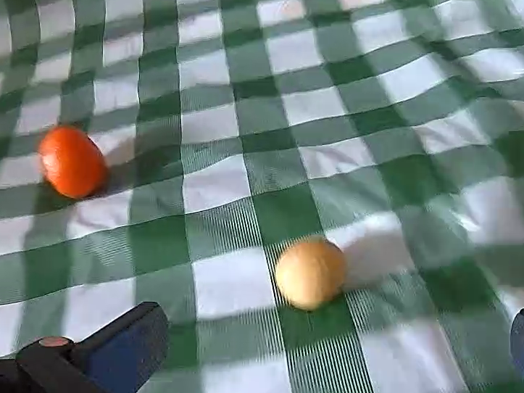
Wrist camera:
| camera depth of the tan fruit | 8 inches. |
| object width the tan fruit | 1 inch. |
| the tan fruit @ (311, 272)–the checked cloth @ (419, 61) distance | 7 inches. |
